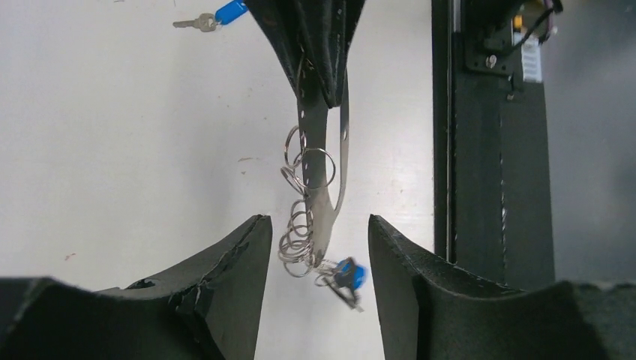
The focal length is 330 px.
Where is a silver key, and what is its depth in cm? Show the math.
Location: (204, 22)
Edges: (173, 22), (216, 22)
Size in the image = 216 - 173 = 43 px
True size ≈ 5.4 cm
Depth = focal length × true size / size in the image = 330 × 5.4 / 43 = 41.4 cm
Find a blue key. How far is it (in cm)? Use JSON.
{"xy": [223, 19], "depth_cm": 41.5}
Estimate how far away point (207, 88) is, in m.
0.401
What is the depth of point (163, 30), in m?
0.411
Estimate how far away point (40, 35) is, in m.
0.395
